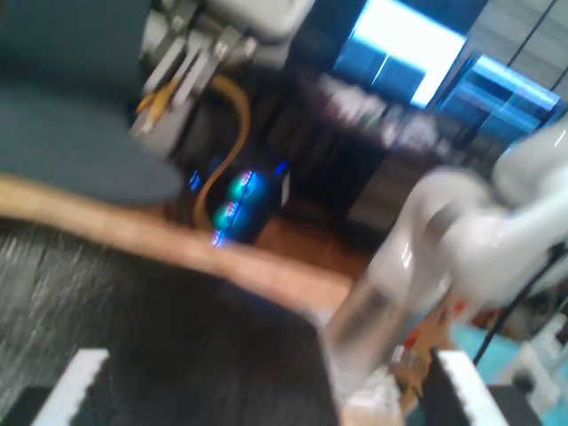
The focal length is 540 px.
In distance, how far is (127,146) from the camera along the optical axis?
4.805 ft

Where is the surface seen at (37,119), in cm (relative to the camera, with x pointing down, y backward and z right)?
(-24.1, -134.7, -61.0)

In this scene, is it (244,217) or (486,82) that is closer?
(244,217)

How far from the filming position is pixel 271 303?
2.112ft

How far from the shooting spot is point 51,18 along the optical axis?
1.309 meters

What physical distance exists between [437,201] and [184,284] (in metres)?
0.286

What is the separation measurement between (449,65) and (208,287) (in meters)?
2.027

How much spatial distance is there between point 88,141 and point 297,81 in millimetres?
966

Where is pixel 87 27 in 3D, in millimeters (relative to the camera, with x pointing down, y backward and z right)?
(-485, -1395, -504)

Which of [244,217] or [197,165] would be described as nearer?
[244,217]

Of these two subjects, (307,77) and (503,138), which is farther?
(503,138)

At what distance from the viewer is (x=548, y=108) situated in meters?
2.460

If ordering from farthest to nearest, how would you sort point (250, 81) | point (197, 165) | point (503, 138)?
point (503, 138)
point (250, 81)
point (197, 165)

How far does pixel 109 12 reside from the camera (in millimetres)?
1419

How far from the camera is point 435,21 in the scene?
2.262 m

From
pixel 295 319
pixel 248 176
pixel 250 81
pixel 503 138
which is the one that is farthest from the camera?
pixel 503 138

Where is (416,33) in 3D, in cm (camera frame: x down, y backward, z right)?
(-76.4, -226.9, 54.8)

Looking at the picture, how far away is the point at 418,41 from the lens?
7.484 feet

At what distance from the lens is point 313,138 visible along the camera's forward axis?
238.9cm

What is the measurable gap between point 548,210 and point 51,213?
1.924ft

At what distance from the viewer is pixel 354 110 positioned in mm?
1992

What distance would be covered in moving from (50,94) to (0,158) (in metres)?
0.336

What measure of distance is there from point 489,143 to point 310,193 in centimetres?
87.3
